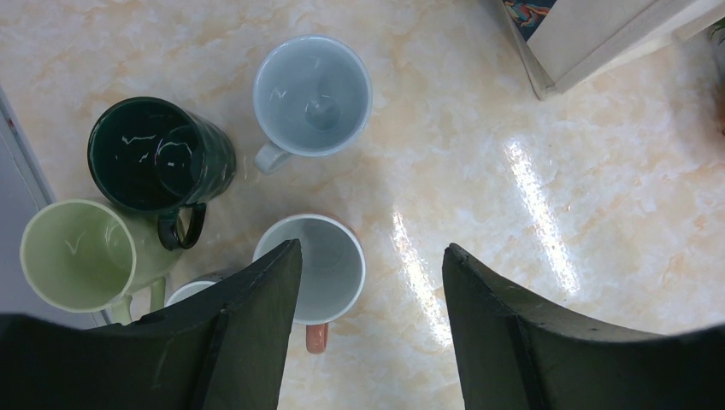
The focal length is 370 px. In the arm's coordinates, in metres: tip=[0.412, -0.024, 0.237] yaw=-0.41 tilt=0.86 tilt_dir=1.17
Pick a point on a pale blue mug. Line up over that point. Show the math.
Pale blue mug: pixel (313, 85)
Spot straight below the gripper: (371, 223)
Error right in the image ≈ -0.049 m
Error up in the image ≈ 0.121 m
Image right, in the arm's axes = (cos(yaw), sin(yaw)) = (cos(-0.41), sin(-0.41)) = (0.917, -0.399)
Image up, in the arm's axes = (-sin(yaw), cos(yaw)) = (0.399, 0.917)
Move = error right × image right + error up × image up = -0.049 × (0.917, -0.399) + 0.121 × (0.399, 0.917) = (0.003, 0.131) m
Goal = tip + move = (0.412, -0.024) + (0.003, 0.131) = (0.415, 0.107) m
Length of the move = √(0.003² + 0.131²) = 0.131 m
Already lined up (within 0.02 m)? 0.131 ≥ 0.02, so no
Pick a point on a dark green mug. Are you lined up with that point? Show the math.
Dark green mug: pixel (162, 162)
Spot straight below the gripper: (371, 223)
Error right in the image ≈ -0.200 m
Error up in the image ≈ 0.059 m
Image right, in the arm's axes = (cos(yaw), sin(yaw)) = (cos(-0.41), sin(-0.41)) = (0.917, -0.399)
Image up, in the arm's axes = (-sin(yaw), cos(yaw)) = (0.399, 0.917)
Move = error right × image right + error up × image up = -0.200 × (0.917, -0.399) + 0.059 × (0.399, 0.917) = (-0.160, 0.134) m
Goal = tip + move = (0.412, -0.024) + (-0.160, 0.134) = (0.252, 0.110) m
Length of the move = √((-0.160)² + 0.134²) = 0.209 m
Lined up (within 0.02 m)? 0.209 ≥ 0.02, so no
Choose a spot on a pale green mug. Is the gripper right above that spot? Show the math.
Pale green mug: pixel (94, 255)
Spot straight below the gripper: (371, 223)
Error right in the image ≈ -0.254 m
Error up in the image ≈ -0.028 m
Image right, in the arm's axes = (cos(yaw), sin(yaw)) = (cos(-0.41), sin(-0.41)) = (0.917, -0.399)
Image up, in the arm's axes = (-sin(yaw), cos(yaw)) = (0.399, 0.917)
Move = error right × image right + error up × image up = -0.254 × (0.917, -0.399) + (-0.028) × (0.399, 0.917) = (-0.244, 0.076) m
Goal = tip + move = (0.412, -0.024) + (-0.244, 0.076) = (0.168, 0.052) m
Length of the move = √((-0.244)² + 0.076²) = 0.256 m
Lined up (within 0.02 m)? 0.256 ≥ 0.02, so no
